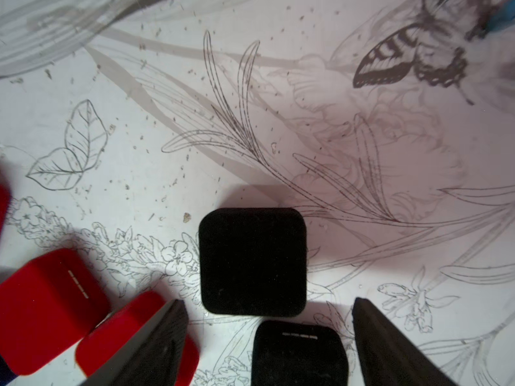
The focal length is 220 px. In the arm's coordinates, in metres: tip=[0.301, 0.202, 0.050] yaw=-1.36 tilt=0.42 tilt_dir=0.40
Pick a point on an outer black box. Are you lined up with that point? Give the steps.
Outer black box: pixel (252, 261)
Going straight down, the gripper lands at: (273, 286)
Offset right in the image ≈ -0.011 m
Offset up in the image ≈ 0.012 m
Image right, in the arm's axes = (cos(yaw), sin(yaw)) = (cos(-1.36), sin(-1.36)) = (0.209, -0.978)
Image up, in the arm's axes = (-sin(yaw), cos(yaw)) = (0.978, 0.209)
Move = offset right · image right + offset up · image up = -0.011 · (0.209, -0.978) + 0.012 · (0.978, 0.209) = (0.009, 0.013) m
New position = tip + move = (0.301, 0.202) + (0.009, 0.013) = (0.310, 0.215) m
Length of the move = √(0.009² + 0.013²) = 0.016 m
Lined up (within 0.02 m)? 0.016 < 0.02, so yes
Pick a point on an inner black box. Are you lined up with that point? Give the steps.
Inner black box: pixel (299, 354)
Going straight down, the gripper lands at: (273, 286)
Offset right in the image ≈ 0.016 m
Offset up in the image ≈ -0.037 m
Image right, in the arm's axes = (cos(yaw), sin(yaw)) = (cos(-1.36), sin(-1.36)) = (0.209, -0.978)
Image up, in the arm's axes = (-sin(yaw), cos(yaw)) = (0.978, 0.209)
Move = offset right · image right + offset up · image up = 0.016 · (0.209, -0.978) + (-0.037) · (0.978, 0.209) = (-0.033, -0.023) m
New position = tip + move = (0.301, 0.202) + (-0.033, -0.023) = (0.268, 0.179) m
Length of the move = √((-0.033)² + (-0.023)²) = 0.040 m
Lined up (within 0.02 m)? 0.040 ≥ 0.02, so no
